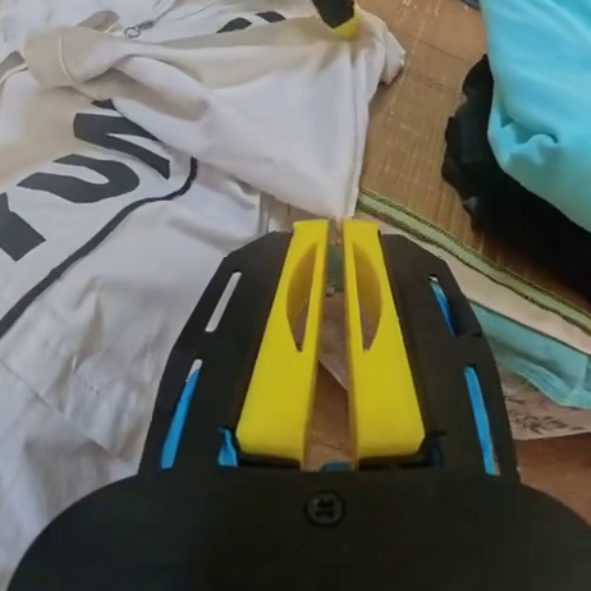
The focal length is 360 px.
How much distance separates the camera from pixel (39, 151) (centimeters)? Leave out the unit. 18.5
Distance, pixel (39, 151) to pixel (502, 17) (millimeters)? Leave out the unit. 348
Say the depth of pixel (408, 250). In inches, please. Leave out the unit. 3.9
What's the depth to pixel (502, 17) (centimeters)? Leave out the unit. 18.7
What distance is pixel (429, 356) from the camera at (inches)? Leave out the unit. 2.9
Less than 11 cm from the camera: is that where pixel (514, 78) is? no
